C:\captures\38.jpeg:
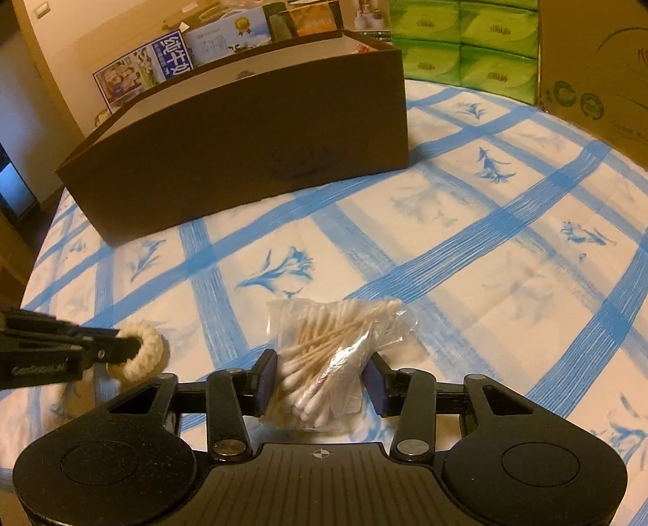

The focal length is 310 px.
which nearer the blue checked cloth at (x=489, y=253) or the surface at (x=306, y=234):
blue checked cloth at (x=489, y=253)
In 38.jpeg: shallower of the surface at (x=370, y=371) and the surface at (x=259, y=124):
surface at (x=370, y=371)
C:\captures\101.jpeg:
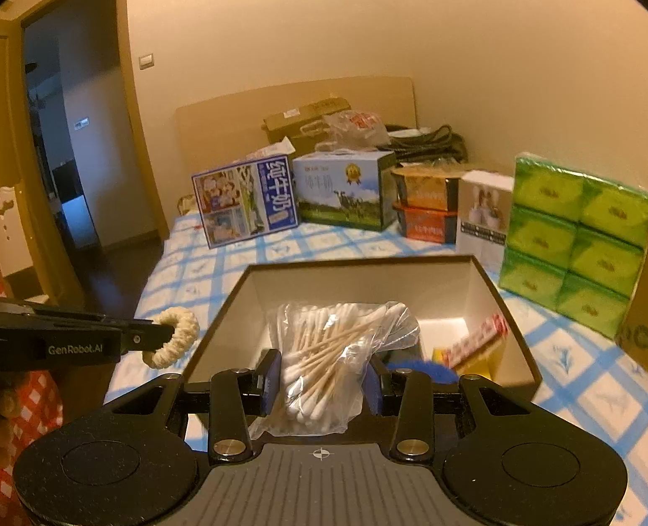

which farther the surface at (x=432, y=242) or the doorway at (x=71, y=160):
doorway at (x=71, y=160)
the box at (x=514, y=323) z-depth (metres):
0.279
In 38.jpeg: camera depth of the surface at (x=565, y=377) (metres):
0.128
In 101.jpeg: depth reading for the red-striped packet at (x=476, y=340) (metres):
0.315
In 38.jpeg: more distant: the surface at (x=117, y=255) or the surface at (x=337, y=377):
surface at (x=117, y=255)
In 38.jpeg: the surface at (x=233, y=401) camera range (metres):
0.075
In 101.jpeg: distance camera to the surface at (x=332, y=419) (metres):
0.120
